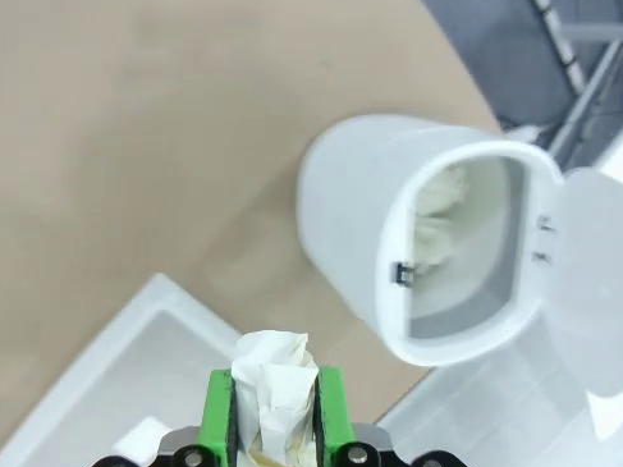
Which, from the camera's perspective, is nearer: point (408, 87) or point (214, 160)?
point (214, 160)

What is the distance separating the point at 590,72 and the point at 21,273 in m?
1.93

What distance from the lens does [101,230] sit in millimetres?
304

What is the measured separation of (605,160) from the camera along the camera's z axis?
18.82 inches

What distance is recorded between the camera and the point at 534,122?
151.4 centimetres

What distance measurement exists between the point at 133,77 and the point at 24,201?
113mm

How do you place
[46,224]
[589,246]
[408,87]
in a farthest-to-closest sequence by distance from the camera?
[408,87] → [46,224] → [589,246]

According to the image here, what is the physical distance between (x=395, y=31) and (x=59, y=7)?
23.9cm

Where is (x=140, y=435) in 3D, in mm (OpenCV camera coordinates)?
(-151, 178, 365)

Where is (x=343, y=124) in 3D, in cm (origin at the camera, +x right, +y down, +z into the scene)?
(2.3, -7.8, 32.7)

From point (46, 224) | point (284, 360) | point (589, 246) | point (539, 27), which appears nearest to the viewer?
point (284, 360)

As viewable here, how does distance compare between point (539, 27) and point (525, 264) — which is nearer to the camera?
point (525, 264)

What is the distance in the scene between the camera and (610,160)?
18.59 inches

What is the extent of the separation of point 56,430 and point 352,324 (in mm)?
280

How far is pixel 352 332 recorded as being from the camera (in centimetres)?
40.4

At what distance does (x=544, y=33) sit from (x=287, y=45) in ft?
4.98

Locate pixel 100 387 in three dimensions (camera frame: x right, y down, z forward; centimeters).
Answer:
(-17.2, 12.4, 33.8)

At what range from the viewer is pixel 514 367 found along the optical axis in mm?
1386

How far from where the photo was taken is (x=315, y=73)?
0.32m

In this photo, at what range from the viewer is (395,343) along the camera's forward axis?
0.809ft

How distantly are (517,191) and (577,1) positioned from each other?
1.69 m

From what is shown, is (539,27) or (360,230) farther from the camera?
(539,27)

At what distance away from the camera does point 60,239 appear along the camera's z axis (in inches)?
11.61
